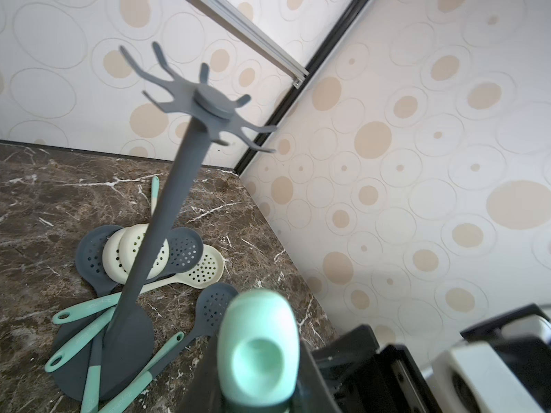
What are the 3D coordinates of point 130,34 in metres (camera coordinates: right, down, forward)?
(-0.305, -0.337, 0.457)

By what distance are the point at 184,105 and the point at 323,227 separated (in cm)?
75.3

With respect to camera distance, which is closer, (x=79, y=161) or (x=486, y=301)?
(x=79, y=161)

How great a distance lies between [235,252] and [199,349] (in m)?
0.267

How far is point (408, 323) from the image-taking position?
27.72 inches

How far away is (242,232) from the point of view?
0.747 m

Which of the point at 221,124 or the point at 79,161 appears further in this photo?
the point at 79,161

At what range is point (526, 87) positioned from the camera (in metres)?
0.561

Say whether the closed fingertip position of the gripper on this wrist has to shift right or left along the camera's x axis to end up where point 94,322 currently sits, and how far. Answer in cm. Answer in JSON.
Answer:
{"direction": "left", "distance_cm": 26.8}

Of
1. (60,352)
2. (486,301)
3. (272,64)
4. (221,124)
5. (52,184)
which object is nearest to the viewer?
(221,124)

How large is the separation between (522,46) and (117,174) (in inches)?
38.59

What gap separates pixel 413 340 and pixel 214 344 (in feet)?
2.661

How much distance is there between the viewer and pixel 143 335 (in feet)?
1.254

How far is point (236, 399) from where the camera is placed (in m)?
0.060

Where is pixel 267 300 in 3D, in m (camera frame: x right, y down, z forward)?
(-0.003, 0.025, 0.065)

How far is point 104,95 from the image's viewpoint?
0.508 meters

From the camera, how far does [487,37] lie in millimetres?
591

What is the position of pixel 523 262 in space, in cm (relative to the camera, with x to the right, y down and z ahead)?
(55.8, 11.8, 57.5)

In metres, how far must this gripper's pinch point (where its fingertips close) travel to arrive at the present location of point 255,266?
0.600

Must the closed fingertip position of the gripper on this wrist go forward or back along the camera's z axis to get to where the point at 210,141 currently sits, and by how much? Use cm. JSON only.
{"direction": "forward", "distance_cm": 5.6}

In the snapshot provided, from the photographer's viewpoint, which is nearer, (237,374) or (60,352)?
(237,374)

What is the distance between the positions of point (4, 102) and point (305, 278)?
91.2 centimetres

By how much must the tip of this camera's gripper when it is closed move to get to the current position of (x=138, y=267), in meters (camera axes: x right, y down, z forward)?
(-0.132, 0.008, 0.130)

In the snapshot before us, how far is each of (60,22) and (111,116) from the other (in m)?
0.200

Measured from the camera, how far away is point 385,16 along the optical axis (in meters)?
0.706

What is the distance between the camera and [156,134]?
66.4cm

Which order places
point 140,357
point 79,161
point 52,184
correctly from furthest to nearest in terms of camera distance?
1. point 79,161
2. point 52,184
3. point 140,357
